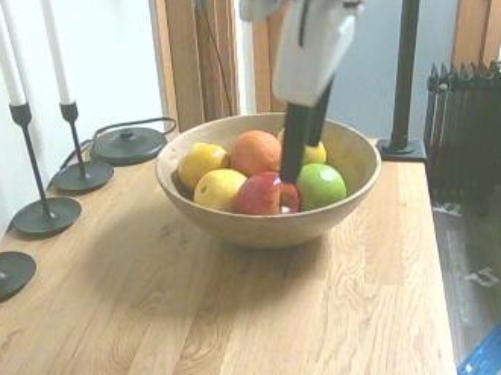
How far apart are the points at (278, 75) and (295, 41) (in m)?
0.029
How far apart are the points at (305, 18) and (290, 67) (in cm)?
4.0
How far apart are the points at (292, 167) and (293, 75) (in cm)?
11.8
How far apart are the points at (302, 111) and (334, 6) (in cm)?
9.4
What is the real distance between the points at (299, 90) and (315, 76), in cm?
1.6
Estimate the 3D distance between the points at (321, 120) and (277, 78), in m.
0.166
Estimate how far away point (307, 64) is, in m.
0.463
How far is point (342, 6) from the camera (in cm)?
50.5
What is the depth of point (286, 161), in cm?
56.2
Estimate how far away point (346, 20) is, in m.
0.561
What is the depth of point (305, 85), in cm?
47.0
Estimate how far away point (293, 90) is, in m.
0.474
